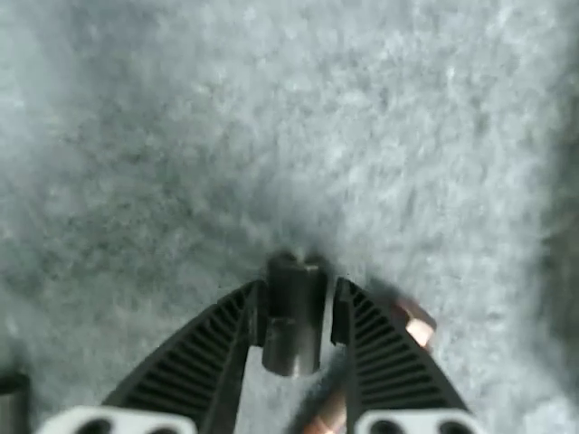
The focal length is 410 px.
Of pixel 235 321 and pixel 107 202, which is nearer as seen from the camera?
pixel 235 321

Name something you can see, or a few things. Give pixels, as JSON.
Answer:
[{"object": "bolt", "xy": [412, 322]}]

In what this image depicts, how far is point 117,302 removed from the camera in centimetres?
13.3

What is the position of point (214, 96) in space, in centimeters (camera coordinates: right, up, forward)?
(-2.6, 3.7, 12.5)

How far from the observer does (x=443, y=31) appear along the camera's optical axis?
0.12 m

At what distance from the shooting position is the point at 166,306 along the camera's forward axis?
131mm

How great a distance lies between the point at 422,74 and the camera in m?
0.12

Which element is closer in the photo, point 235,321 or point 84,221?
point 235,321

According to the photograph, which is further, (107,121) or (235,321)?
(107,121)

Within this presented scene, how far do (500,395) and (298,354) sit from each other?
63mm

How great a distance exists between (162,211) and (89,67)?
0.165 feet

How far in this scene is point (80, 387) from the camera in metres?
0.14

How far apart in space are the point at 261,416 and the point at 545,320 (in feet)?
0.30

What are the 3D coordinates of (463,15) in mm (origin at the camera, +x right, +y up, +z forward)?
(46, 57, 116)

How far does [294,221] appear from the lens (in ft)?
0.41

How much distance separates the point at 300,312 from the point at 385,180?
1.81 inches

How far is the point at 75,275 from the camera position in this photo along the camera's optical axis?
0.13m

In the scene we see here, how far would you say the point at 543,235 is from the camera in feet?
0.39
